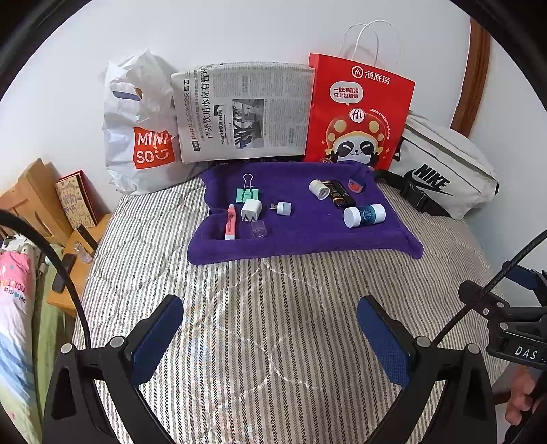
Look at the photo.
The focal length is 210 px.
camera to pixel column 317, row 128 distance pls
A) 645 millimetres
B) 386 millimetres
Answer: B) 386 millimetres
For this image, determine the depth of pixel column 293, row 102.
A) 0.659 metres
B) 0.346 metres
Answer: B) 0.346 metres
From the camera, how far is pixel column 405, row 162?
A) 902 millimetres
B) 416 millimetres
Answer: B) 416 millimetres
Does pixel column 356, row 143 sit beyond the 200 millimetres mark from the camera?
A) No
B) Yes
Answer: B) Yes
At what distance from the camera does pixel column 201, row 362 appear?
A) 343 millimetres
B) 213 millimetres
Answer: B) 213 millimetres
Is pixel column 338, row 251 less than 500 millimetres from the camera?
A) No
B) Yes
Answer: B) Yes
